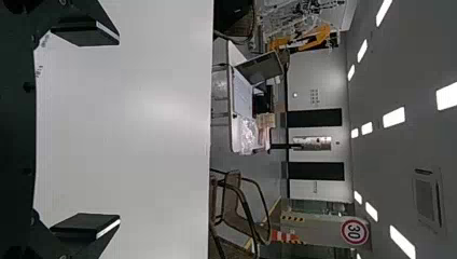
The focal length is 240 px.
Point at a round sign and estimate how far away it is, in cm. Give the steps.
Location: (355, 230)
Edge pixels: (354, 219), (354, 244)
Apparent span = 244 - 219 = 25 px
True span ≈ 42.3 cm
Depth = focal length × true span / apparent span = 240 × 42.3 / 25 = 406.1 cm
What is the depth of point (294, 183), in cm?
892.3
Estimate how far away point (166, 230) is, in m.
0.470
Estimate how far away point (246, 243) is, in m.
3.950
